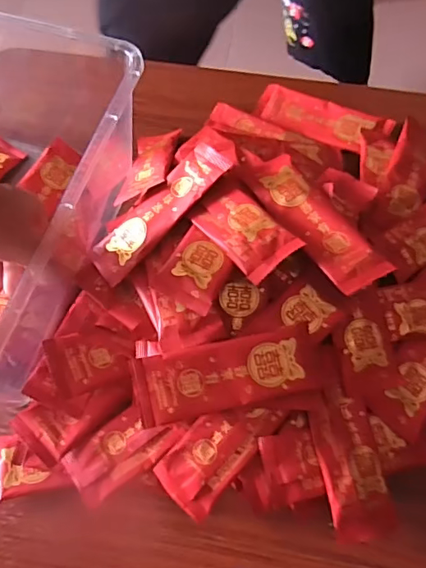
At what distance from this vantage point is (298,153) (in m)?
0.466

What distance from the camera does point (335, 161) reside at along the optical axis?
49.6 centimetres

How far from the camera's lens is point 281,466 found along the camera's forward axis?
366 millimetres

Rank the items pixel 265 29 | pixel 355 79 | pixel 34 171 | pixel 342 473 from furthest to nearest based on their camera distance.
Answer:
1. pixel 265 29
2. pixel 355 79
3. pixel 34 171
4. pixel 342 473

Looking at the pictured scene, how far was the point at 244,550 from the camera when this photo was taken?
381mm

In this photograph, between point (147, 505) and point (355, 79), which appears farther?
point (355, 79)

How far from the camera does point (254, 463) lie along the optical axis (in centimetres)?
36.9

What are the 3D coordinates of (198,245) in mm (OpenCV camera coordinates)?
(-12, -30, 383)

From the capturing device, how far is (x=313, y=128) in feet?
1.707

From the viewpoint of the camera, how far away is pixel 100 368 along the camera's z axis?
1.276 feet

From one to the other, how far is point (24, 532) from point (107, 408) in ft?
0.363

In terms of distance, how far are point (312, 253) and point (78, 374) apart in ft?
0.653

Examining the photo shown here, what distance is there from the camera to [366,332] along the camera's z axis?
1.299ft

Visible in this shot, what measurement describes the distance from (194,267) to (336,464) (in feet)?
0.570

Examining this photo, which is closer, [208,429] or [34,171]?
[208,429]

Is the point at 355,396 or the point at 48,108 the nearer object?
the point at 355,396

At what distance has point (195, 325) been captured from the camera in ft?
1.213

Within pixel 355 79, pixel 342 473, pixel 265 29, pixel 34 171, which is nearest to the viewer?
pixel 342 473

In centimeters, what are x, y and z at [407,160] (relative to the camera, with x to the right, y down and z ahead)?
(18.2, -11.7, 48.6)

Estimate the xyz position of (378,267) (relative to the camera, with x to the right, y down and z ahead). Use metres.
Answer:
(0.120, -0.012, 0.375)

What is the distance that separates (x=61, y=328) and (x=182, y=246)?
122 millimetres

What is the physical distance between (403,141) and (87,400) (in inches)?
14.65

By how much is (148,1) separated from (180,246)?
18.65 inches
